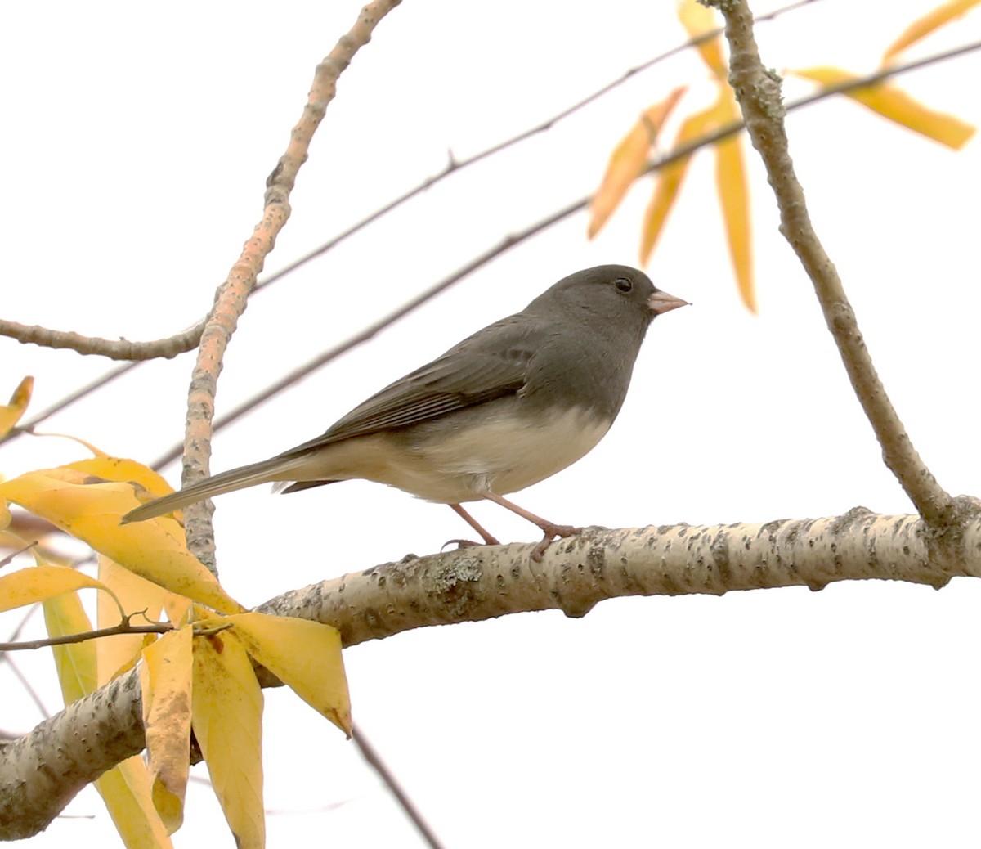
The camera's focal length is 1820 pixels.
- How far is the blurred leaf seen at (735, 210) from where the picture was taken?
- 42.5 centimetres
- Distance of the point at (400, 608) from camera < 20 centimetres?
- no
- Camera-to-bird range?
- 51.5 centimetres
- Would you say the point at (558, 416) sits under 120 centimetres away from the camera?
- yes
